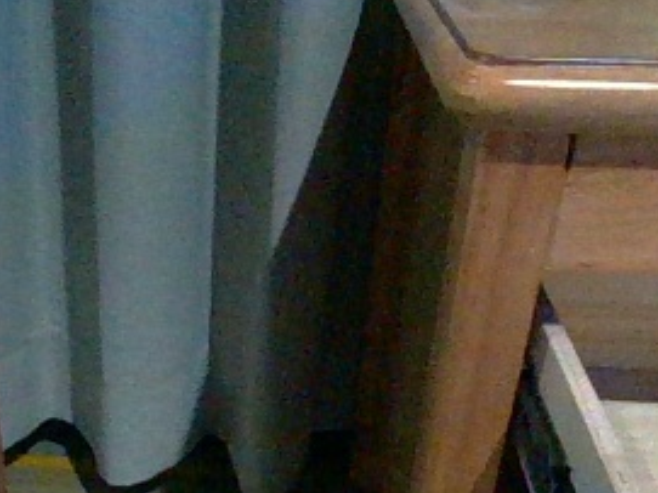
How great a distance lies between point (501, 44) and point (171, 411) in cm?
55.6

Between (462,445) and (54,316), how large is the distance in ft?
1.669

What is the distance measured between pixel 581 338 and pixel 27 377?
0.556m

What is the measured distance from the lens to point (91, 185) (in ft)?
2.594

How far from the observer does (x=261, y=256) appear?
784mm

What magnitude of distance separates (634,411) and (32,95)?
20.34 inches

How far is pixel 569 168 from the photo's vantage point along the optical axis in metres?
0.423

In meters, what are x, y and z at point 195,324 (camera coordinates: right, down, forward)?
(-0.117, 0.068, 0.842)

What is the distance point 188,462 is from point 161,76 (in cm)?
43.6

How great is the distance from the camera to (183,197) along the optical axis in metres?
0.780

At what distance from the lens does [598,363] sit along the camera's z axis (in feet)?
1.644

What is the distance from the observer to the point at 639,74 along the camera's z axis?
39.1 centimetres

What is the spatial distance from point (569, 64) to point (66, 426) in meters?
0.765

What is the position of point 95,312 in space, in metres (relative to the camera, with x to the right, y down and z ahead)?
(-0.203, 0.057, 0.831)

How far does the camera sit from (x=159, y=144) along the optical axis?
751 mm

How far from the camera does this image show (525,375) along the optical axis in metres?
0.460

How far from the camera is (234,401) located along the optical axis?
871mm

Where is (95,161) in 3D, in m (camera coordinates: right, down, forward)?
(-0.184, -0.066, 0.765)
